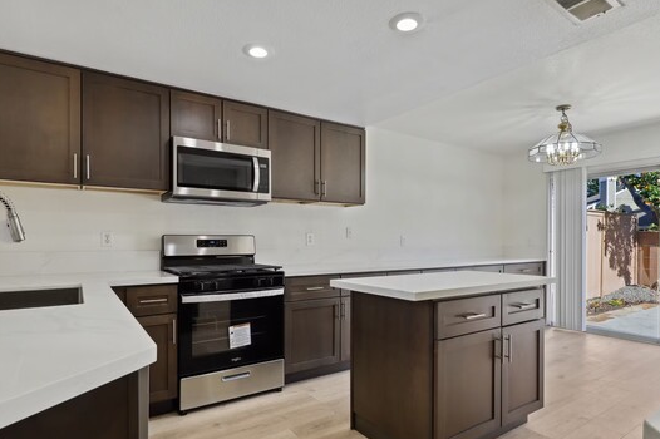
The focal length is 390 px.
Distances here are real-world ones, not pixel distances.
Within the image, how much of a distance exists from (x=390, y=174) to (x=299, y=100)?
5.45 ft

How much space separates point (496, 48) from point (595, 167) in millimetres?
3173

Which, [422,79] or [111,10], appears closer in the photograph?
[111,10]

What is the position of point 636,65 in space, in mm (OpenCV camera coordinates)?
(2131, -1063, 2837)

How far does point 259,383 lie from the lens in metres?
2.77

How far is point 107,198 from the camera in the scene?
114 inches

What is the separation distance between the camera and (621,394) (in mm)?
2826

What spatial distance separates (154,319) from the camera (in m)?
2.44

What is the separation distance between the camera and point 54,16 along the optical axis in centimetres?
204

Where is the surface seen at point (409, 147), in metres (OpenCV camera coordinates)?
(0.94, -0.85, 4.73)

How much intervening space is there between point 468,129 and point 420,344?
3248mm

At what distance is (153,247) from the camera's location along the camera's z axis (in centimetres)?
303

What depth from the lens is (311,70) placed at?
8.89 feet

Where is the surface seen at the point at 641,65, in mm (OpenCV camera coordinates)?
(2166, -1063, 2837)

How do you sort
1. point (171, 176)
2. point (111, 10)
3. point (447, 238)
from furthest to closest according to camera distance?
1. point (447, 238)
2. point (171, 176)
3. point (111, 10)

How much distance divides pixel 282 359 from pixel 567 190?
407 centimetres

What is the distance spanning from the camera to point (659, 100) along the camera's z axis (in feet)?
11.6

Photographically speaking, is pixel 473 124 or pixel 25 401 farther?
pixel 473 124

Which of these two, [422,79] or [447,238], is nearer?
[422,79]

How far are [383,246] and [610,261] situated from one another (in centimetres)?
285

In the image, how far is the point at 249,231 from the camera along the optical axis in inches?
137

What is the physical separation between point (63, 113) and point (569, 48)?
3.15m

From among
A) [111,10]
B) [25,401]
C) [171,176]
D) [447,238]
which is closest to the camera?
[25,401]
